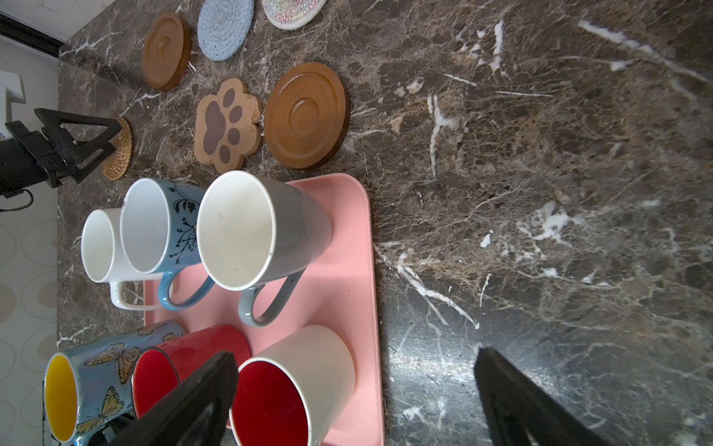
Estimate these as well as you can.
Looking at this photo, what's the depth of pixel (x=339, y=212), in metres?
0.260 m
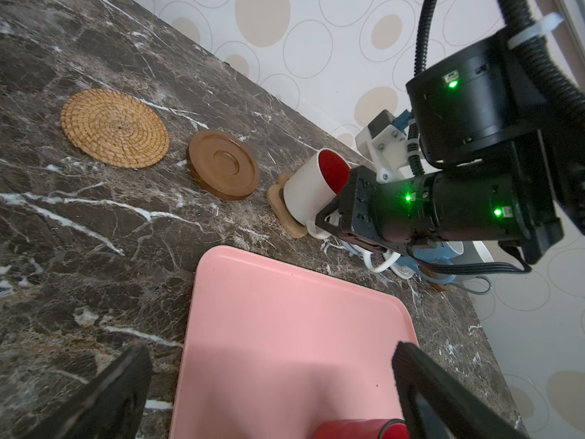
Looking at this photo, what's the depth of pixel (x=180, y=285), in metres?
0.237 m
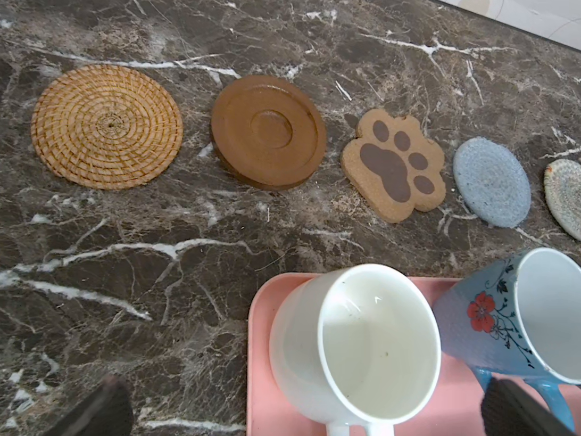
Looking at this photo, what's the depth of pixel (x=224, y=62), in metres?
0.349 m
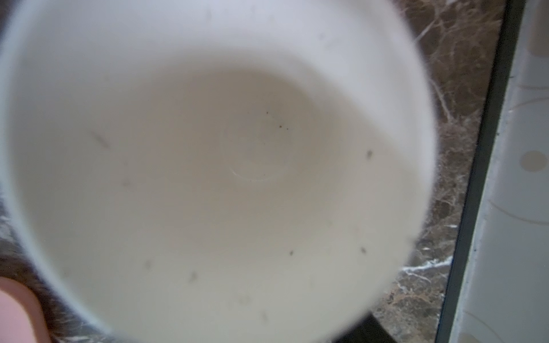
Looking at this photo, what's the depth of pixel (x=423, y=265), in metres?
0.169 m
